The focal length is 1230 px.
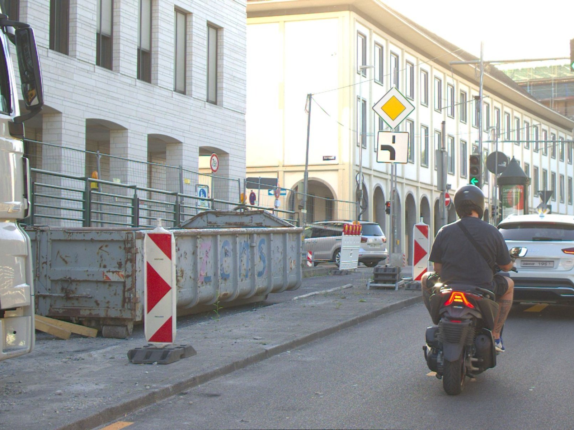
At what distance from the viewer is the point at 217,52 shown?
3904cm

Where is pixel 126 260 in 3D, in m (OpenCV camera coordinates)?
(-1.92, 0.54, 14.68)

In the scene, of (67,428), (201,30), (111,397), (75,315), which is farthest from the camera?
(201,30)

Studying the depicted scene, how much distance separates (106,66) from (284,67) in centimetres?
2311

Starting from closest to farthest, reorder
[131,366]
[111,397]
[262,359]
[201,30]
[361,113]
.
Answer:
[111,397] → [131,366] → [262,359] → [201,30] → [361,113]

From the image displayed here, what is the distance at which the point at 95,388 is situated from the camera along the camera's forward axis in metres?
9.71

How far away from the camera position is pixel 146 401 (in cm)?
905

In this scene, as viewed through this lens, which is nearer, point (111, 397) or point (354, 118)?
point (111, 397)

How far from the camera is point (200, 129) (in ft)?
124

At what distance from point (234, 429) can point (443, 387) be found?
2.38 meters

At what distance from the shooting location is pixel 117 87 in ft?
107

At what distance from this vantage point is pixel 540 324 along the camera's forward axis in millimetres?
16605

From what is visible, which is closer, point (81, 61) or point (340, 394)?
point (340, 394)

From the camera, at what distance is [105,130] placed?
35.6m

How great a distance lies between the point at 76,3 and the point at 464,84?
41.5 meters

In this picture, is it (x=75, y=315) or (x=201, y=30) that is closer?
(x=75, y=315)

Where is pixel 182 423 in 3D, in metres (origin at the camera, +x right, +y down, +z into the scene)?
(-0.74, 1.46, 8.66)

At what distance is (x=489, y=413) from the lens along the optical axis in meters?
9.21

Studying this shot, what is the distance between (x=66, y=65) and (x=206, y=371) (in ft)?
66.5

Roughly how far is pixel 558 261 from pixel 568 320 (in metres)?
0.91

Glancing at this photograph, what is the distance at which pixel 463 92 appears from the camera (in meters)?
69.9

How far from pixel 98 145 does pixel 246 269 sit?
14.6 m

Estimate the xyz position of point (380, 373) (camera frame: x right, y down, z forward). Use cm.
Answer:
(86, 146, 1133)
